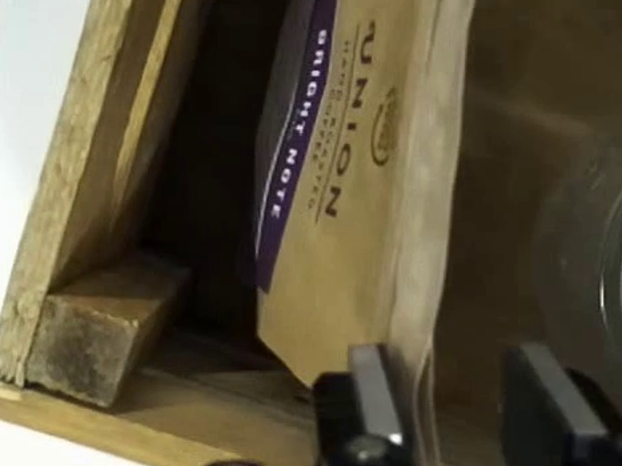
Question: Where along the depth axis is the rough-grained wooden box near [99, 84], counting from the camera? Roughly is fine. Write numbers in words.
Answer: Two hundred ten millimetres.

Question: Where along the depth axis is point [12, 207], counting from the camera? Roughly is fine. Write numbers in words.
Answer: Three hundred fifty-two millimetres.

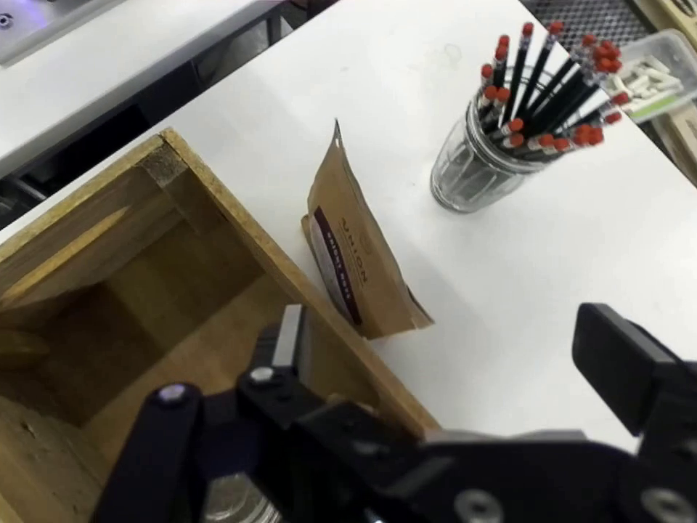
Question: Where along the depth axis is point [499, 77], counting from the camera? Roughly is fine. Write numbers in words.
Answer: Three hundred twenty millimetres.

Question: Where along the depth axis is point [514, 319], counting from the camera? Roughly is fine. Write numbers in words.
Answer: Four hundred seventy-two millimetres.

